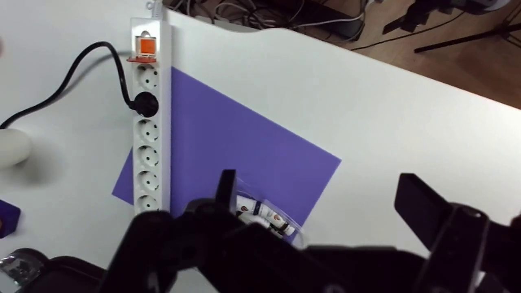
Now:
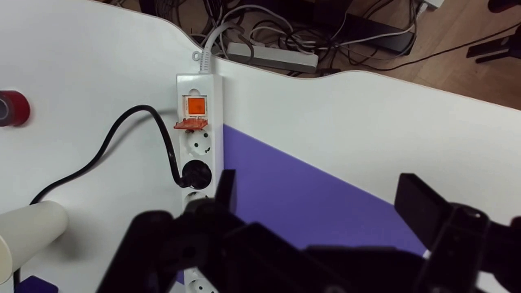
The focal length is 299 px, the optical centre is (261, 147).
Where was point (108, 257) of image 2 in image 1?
[67, 182]
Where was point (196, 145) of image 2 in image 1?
[147, 81]
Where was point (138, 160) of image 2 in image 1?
[97, 95]
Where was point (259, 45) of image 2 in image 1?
[223, 20]
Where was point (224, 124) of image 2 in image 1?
[173, 67]
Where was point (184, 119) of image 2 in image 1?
[136, 57]
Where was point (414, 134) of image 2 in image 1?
[322, 83]
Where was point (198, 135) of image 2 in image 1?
[149, 73]
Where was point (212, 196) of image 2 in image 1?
[159, 124]
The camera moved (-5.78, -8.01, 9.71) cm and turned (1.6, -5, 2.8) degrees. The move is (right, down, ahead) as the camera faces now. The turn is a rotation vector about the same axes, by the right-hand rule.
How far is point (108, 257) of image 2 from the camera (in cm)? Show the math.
Match in image 1: (67, 182)
Lens distortion: small
Without the rotation = (67, 182) rotated by (-1.6, 5, -2.8) degrees = (104, 197)
Disparity in y = 197 − 257 = -60 px
Pixels from centre = 197 − 147 = 50 px
Depth = (focal length × move down − pixels from centre × move ahead) ÷ disparity = (299 × (-8.01) − 50 × 9.71) ÷ (-60) = (-2394.99 − 485.5) ÷ (-60) = -2880.49 ÷ (-60) = 48.0 cm
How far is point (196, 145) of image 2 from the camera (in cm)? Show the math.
Match in image 1: (147, 81)
Lens distortion: small
Without the rotation = (147, 81) rotated by (-1.6, 5, -2.8) degrees = (174, 96)
Disparity in y = 96 − 145 = -49 px
Pixels from centre = 96 − 147 = -51 px
Depth = (focal length × move down − pixels from centre × move ahead) ÷ disparity = (299 × (-8.01) − (-51) × 9.71) ÷ (-49) = (-2394.99 − (-495.21)) ÷ (-49) = -1899.78 ÷ (-49) = 38.8 cm
